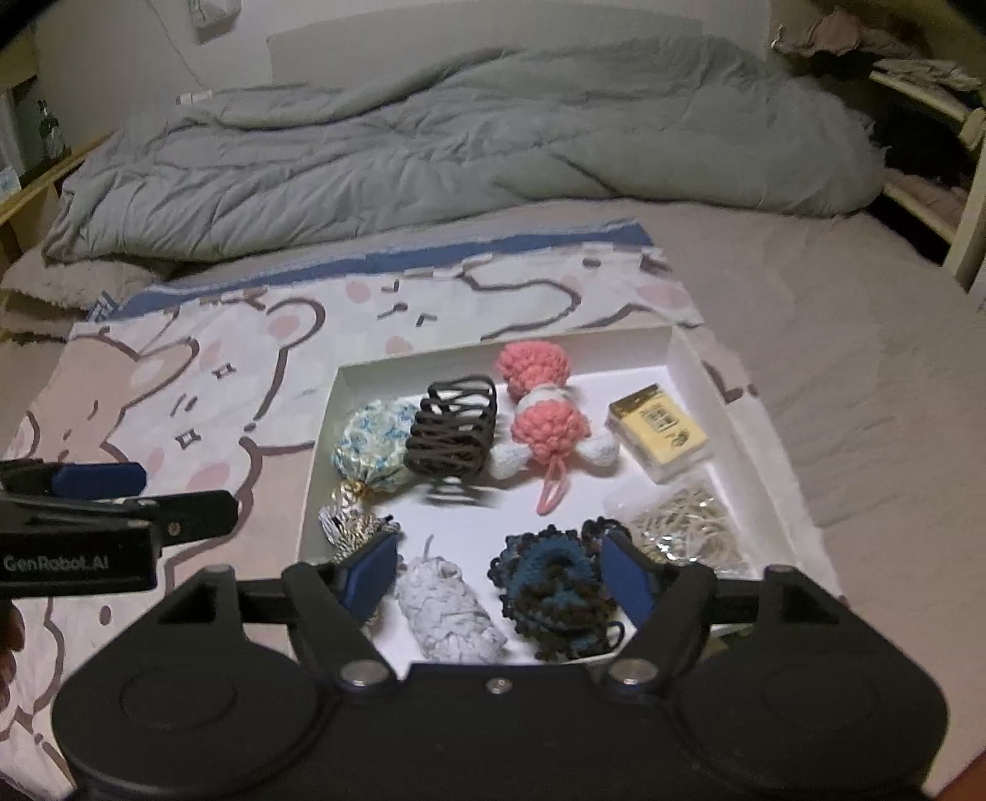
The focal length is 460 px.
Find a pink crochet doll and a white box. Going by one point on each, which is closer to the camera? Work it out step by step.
Pink crochet doll: at (549, 429), depth: about 32.8 cm
White box: at (614, 363), depth: about 42.5 cm
Comparison: 32.8 < 42.5
Closer to the camera: pink crochet doll
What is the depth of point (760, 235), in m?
0.637
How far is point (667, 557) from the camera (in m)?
0.266
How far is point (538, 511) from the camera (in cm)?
32.8
